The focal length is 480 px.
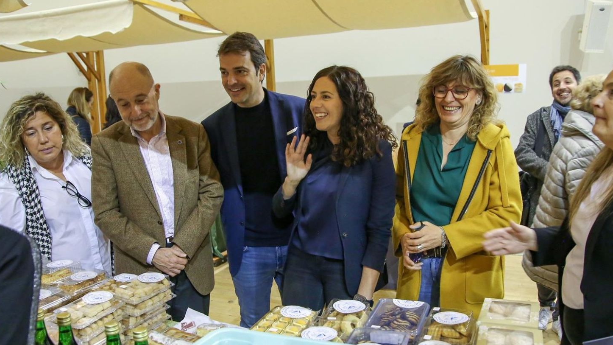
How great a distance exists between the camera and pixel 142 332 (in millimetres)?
1064

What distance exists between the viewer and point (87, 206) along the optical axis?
2.20 m

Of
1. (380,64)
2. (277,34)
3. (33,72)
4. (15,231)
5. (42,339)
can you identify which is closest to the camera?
(15,231)

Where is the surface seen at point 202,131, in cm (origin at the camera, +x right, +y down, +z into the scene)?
(-49, -19, 227)

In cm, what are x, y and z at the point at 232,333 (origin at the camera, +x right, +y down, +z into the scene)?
(-15, 33, 101)

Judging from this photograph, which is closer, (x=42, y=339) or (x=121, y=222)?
(x=42, y=339)

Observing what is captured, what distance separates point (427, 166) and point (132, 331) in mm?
1351

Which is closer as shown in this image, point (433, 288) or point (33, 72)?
point (433, 288)

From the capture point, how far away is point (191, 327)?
1.61m

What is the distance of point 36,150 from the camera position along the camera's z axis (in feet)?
7.11

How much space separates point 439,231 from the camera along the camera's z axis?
1906 mm

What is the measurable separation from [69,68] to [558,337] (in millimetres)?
7590

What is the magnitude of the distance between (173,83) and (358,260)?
5631 mm

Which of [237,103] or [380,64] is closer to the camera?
[237,103]

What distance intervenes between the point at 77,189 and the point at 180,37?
2682mm

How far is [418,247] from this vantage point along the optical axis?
1919 mm

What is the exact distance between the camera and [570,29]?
4.89 meters

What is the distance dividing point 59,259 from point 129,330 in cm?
75

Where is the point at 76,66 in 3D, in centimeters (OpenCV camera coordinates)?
(-345, -159, 728)

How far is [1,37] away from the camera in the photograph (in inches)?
123

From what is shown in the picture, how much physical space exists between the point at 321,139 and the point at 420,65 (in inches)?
151

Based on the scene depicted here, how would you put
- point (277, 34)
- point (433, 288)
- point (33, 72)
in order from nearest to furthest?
point (433, 288) → point (277, 34) → point (33, 72)

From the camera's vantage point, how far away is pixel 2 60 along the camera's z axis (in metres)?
5.42
